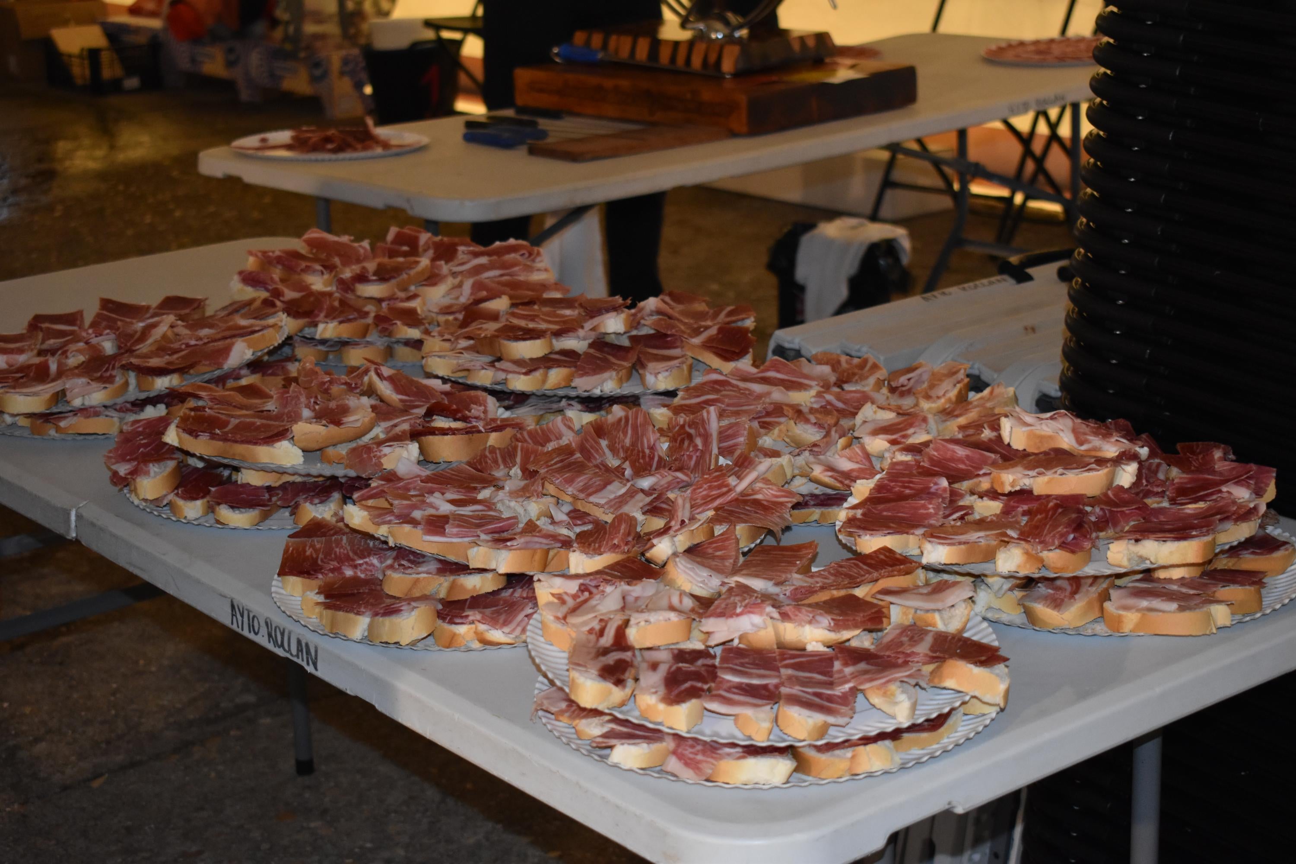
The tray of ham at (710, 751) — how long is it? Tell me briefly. I'd guess 0.29 m.
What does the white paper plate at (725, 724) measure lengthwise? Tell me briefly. Probably 0.29 m.
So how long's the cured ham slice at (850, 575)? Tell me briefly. 0.10 m or so.
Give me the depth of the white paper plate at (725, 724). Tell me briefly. The white paper plate at (725, 724) sits about 1.43 m away.
